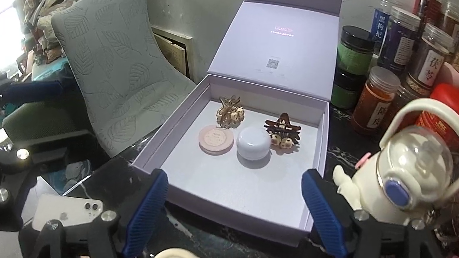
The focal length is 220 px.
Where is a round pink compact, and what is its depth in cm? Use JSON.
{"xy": [215, 140], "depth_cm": 33.4}
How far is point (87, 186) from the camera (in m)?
0.27
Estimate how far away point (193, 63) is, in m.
0.97
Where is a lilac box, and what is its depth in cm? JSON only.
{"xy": [274, 59], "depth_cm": 37.8}
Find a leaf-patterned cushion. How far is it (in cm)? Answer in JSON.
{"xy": [131, 89], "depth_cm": 80.7}
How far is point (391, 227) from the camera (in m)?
0.06
